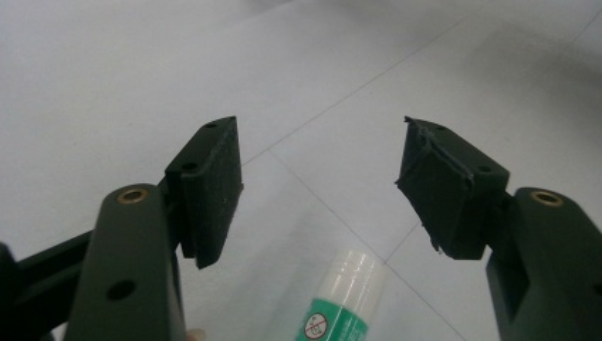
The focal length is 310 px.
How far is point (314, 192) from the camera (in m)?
0.176
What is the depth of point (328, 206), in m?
0.172
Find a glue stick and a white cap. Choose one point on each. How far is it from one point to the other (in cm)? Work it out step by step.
Glue stick: pixel (340, 314), depth ≈ 11.9 cm
White cap: pixel (354, 279), depth ≈ 12.9 cm
Gap in the image plane ≈ 1.3 cm
Depth gap = 12.9 − 11.9 = 1.0 cm
Distance = √(gap in the image plane² + depth gap²) = √(1.3² + 1.0²) = 1.6 cm
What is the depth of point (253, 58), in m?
0.230
